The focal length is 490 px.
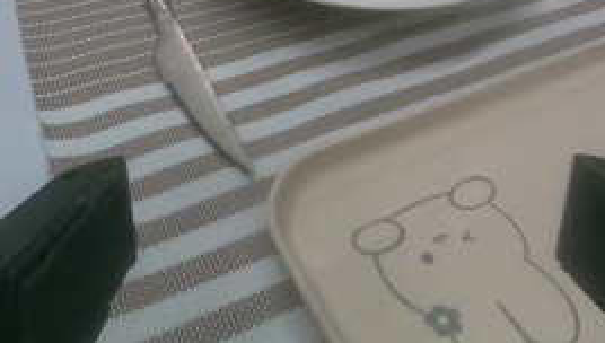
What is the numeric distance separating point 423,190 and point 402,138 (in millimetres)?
27

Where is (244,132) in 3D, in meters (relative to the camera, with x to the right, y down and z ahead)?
(-0.026, -0.018, 0.224)

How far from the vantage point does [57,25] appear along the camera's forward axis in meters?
0.267

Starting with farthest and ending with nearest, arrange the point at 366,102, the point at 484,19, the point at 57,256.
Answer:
the point at 484,19 > the point at 366,102 > the point at 57,256

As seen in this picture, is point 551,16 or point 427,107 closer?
point 427,107

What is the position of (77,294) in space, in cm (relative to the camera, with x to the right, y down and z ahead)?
(-3.4, 1.8, 7.4)

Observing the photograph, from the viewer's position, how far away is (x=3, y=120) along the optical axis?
0.727ft

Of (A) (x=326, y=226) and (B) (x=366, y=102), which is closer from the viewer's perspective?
(A) (x=326, y=226)

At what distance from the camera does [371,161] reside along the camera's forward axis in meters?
0.212

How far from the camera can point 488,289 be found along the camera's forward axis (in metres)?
0.180

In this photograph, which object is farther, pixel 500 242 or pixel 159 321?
pixel 500 242

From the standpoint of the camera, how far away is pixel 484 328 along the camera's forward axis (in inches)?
6.73

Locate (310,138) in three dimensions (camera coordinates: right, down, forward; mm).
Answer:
(4, -15, 223)

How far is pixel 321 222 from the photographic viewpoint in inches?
7.59

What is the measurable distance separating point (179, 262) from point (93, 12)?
0.174 metres

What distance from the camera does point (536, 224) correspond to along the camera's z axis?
198 mm

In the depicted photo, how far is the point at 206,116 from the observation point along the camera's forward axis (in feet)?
0.738

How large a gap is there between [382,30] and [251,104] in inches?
3.69

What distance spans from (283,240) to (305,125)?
0.216 feet

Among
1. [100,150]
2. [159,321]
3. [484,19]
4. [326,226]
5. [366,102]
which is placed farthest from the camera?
[484,19]

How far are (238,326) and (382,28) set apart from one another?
18.5 cm

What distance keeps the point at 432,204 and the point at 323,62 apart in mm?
99

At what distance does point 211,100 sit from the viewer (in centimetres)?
23.2
